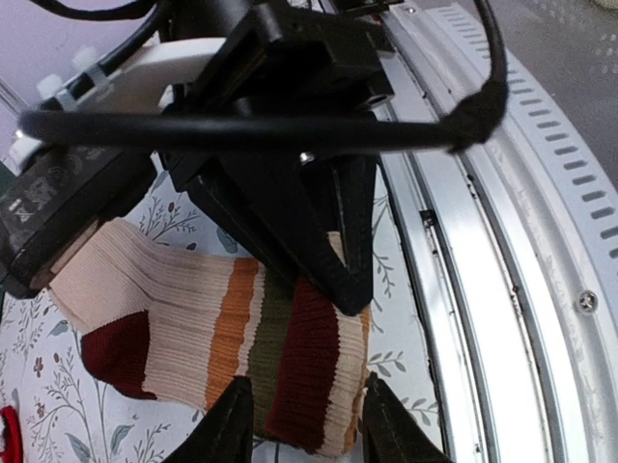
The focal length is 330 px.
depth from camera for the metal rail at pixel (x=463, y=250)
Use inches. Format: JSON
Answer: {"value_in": 5.6}
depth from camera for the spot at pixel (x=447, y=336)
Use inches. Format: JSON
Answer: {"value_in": 5.0}
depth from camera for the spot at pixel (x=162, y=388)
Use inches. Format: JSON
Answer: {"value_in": 5.8}
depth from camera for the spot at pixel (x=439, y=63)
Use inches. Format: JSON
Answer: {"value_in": 8.2}
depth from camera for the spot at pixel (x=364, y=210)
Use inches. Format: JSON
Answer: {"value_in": 5.1}
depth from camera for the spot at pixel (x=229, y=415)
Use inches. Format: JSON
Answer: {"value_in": 2.8}
